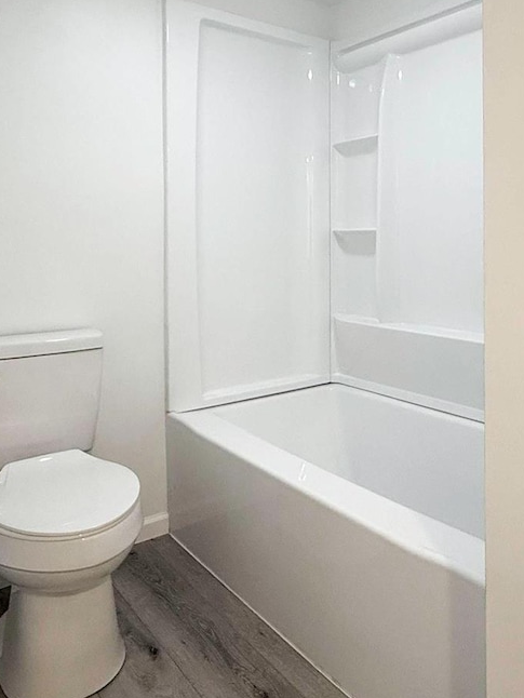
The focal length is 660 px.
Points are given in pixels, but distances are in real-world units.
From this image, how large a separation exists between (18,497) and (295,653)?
908mm

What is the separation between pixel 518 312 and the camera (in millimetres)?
1037

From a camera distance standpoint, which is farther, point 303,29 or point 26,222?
point 303,29

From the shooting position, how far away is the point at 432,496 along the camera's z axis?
250cm

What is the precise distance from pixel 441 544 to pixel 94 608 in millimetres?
970

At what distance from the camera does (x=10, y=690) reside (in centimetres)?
178

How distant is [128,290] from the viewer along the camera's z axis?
251 cm

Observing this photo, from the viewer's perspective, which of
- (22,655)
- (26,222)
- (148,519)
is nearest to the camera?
(22,655)

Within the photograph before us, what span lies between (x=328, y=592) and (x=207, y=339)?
4.14ft

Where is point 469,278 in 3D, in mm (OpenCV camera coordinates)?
(794, -271, 2483)

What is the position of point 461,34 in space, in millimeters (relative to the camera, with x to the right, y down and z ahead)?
(748, -1179, 2420)

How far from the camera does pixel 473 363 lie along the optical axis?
7.96 ft

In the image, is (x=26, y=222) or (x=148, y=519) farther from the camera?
(x=148, y=519)

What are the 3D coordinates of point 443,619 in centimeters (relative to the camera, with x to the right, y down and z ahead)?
(39, 59, 142)

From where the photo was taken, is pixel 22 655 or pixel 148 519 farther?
pixel 148 519

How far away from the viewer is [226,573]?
2.29m

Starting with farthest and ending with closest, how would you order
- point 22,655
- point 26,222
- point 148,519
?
point 148,519
point 26,222
point 22,655

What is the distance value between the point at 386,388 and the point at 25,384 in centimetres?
149

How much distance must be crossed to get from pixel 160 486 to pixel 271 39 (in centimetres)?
193

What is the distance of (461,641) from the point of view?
1.38 m

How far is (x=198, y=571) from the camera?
7.91 feet

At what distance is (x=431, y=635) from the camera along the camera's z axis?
1447 mm

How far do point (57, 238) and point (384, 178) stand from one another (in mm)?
1341
